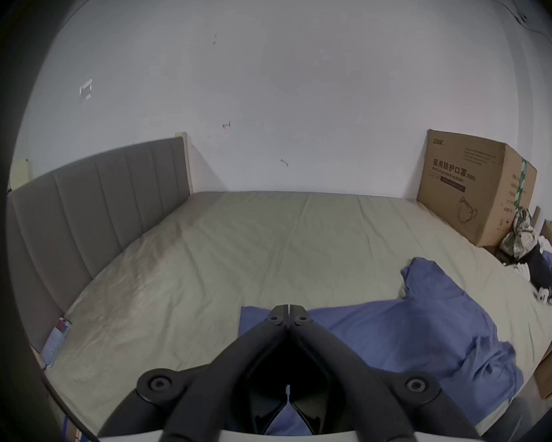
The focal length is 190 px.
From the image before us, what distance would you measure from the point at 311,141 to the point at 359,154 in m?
0.298

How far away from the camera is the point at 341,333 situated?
30.2cm

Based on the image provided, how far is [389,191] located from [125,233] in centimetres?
141.1

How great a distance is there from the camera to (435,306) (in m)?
0.314

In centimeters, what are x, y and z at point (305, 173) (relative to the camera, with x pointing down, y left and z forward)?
(-27.5, -17.1, 105.9)

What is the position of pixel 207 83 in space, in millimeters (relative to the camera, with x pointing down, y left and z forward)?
(-783, 400, 846)

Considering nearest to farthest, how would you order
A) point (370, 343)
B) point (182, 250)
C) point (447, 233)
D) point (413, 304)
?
point (370, 343)
point (413, 304)
point (182, 250)
point (447, 233)

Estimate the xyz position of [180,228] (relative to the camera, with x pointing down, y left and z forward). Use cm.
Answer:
(2.9, 37.5, 68.3)

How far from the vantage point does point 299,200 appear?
0.935 meters

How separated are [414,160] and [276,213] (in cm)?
97.3

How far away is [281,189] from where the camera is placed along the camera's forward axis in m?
1.113

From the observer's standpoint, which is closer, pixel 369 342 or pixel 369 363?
pixel 369 363

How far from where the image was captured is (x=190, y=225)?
27.70 inches

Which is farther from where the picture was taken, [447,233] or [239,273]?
[447,233]

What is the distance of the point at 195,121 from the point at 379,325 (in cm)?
123.0

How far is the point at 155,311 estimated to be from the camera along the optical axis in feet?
1.098

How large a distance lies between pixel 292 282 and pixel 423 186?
1.140 meters

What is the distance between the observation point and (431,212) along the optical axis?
847 millimetres

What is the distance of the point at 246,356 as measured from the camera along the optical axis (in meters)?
0.061

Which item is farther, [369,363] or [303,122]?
[303,122]

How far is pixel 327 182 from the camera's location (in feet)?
3.521

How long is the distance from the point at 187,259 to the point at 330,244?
440 mm

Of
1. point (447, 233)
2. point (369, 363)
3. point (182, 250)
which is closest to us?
point (369, 363)
